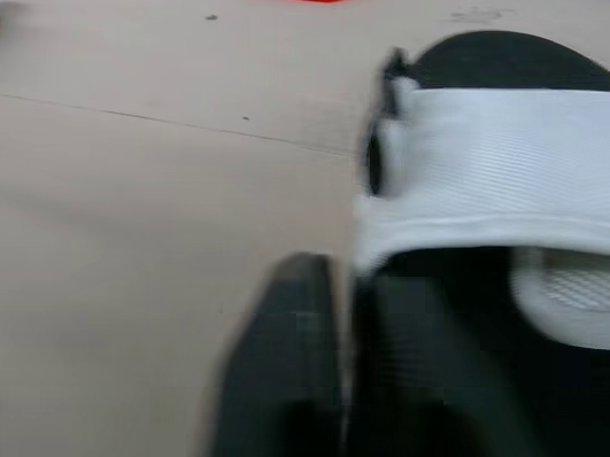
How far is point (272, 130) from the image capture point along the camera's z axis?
208 mm

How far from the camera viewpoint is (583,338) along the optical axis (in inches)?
3.91

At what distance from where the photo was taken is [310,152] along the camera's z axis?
19.4cm

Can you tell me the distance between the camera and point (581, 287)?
102 millimetres

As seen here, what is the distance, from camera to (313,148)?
0.196 m

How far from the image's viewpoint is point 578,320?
0.100m

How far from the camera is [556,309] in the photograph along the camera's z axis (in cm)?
10.1

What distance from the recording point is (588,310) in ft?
0.331
